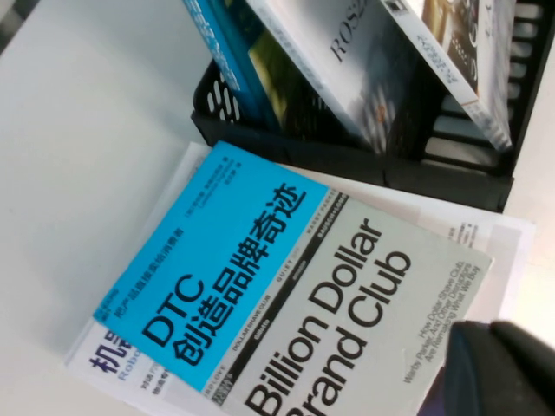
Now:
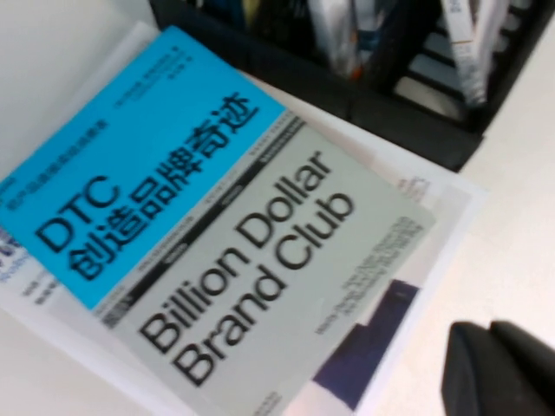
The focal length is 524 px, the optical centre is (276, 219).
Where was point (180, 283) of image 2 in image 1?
[272, 355]
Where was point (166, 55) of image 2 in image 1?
[219, 166]
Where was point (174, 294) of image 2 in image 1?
[268, 365]
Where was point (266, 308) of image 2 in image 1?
[352, 365]
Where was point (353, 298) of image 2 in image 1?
[431, 344]
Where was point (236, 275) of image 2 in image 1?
[318, 340]
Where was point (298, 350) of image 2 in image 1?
[388, 400]
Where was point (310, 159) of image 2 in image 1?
[361, 227]
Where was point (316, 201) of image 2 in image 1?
[374, 262]
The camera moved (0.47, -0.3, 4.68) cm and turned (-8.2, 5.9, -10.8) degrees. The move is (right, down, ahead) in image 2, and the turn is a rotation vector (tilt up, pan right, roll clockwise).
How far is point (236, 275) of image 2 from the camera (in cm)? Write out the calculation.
Same point in image 1: (318, 340)
Lens distortion: small
Corrected for the turn = (318, 340) rotated by (8.2, -5.9, 10.8) degrees = (248, 264)
Parallax in x = 248 - 236 = 12 px
Pixels from centre = 248 - 276 = -28 px
Depth = (focal length * move right - pixels from centre * move ahead) / parallax = (524 * 0.47 - (-28) * 4.68) / 12 = (246.28 - (-131.04)) / 12 = 377.32 / 12 = 31.4 cm
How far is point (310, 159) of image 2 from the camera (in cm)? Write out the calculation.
Same point in image 1: (361, 227)
Lens distortion: small
Corrected for the turn = (361, 227) rotated by (8.2, -5.9, 10.8) degrees = (311, 163)
Parallax in y = 163 - 159 = 4 px, too small to triangulate
Depth by eye ≈ 34.4 cm
